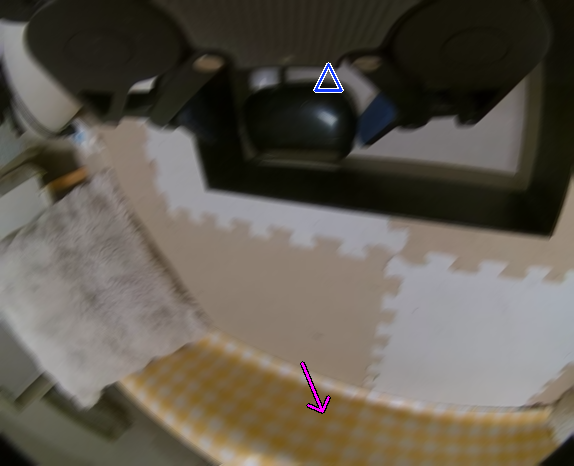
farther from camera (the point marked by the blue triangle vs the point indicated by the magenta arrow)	the point indicated by the magenta arrow
